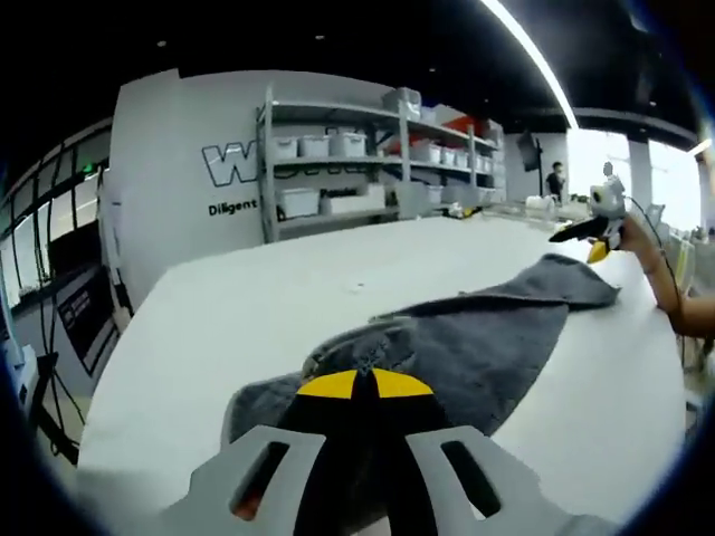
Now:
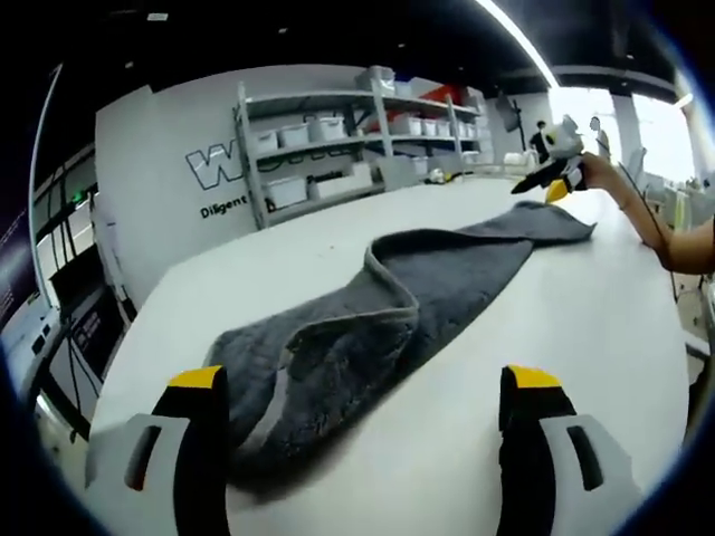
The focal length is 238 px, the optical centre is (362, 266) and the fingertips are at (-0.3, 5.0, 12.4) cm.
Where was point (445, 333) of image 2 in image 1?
[506, 411]
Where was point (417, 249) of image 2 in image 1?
[465, 308]
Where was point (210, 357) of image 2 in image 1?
[231, 418]
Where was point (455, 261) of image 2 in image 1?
[503, 326]
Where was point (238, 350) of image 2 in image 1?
[268, 411]
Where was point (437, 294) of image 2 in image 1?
[492, 365]
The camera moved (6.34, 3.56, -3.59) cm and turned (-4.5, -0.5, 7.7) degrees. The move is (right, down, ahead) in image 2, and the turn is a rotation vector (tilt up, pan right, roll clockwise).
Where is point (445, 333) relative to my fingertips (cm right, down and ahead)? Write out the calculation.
In image 1: (506, 411)
Lens distortion: too large to triangulate
Estimated depth ~ 18.3 cm
Right of the camera ~ 6.8 cm
Down from the camera ~ 5.5 cm
Offset = (right, down, depth) - fingertips = (6.8, 5.5, 18.3) - (-0.3, 5.0, 12.4) = (7.1, 0.5, 5.9) cm
Between the fingers? no
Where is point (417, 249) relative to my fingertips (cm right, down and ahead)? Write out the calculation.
In image 1: (465, 308)
Lens distortion: too large to triangulate
Estimated depth ~ 33.2 cm
Right of the camera ~ 7.8 cm
Down from the camera ~ -2.5 cm
Offset = (right, down, depth) - fingertips = (7.8, -2.5, 33.2) - (-0.3, 5.0, 12.4) = (8.1, -7.5, 20.8) cm
Between the fingers? no
